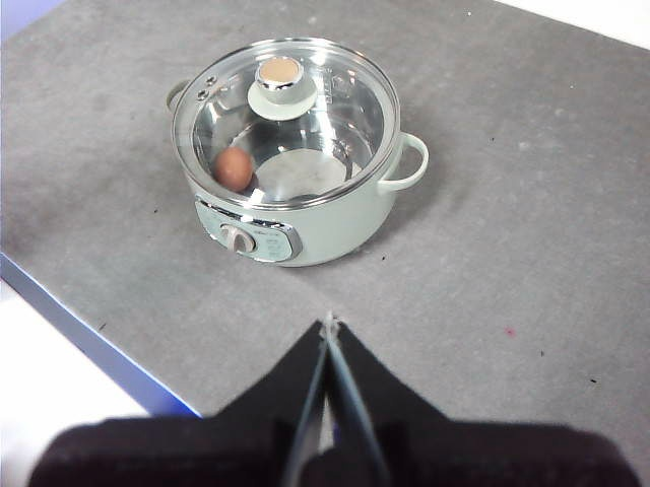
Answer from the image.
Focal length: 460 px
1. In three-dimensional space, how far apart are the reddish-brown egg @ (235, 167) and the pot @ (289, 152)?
roughly 0.098 metres
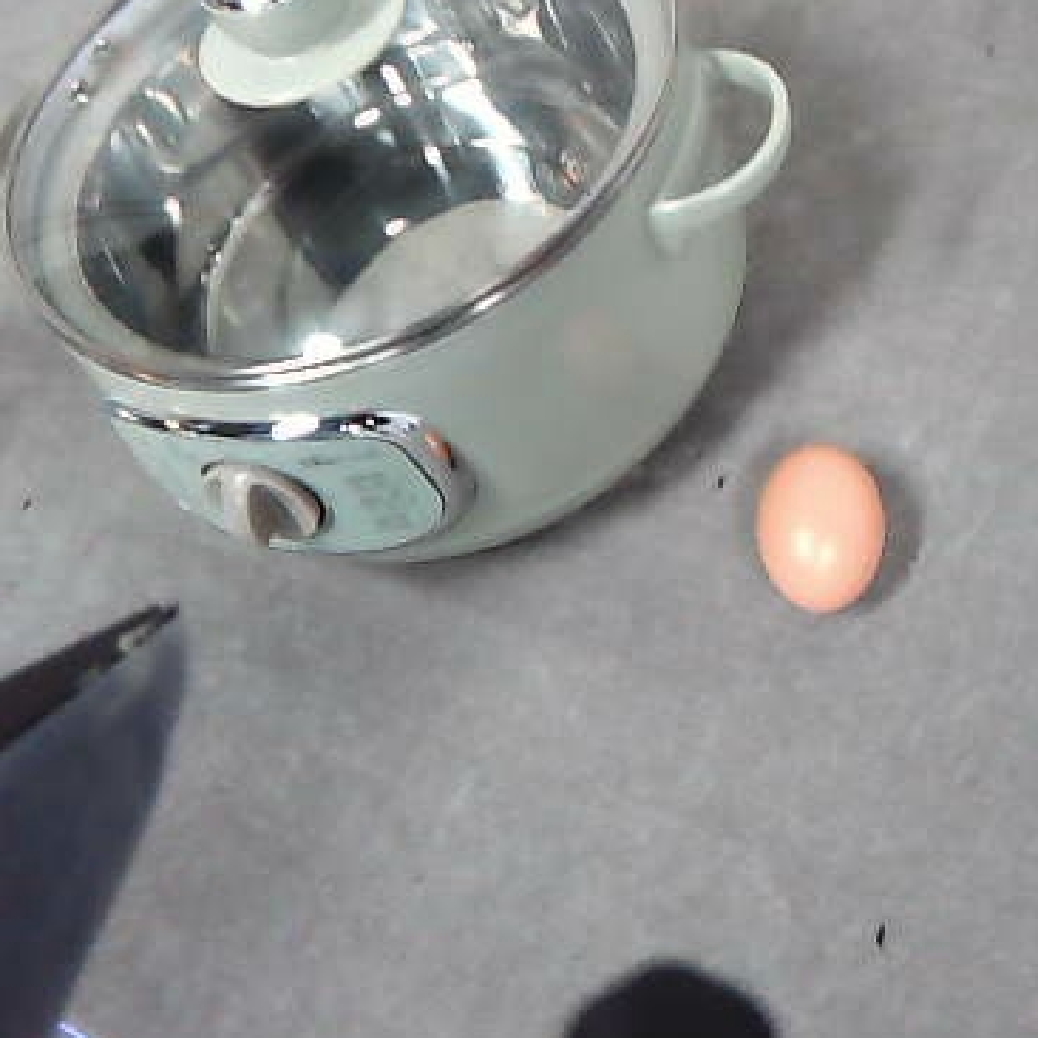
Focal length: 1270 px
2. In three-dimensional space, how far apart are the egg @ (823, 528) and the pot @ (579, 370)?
roughly 0.094 metres
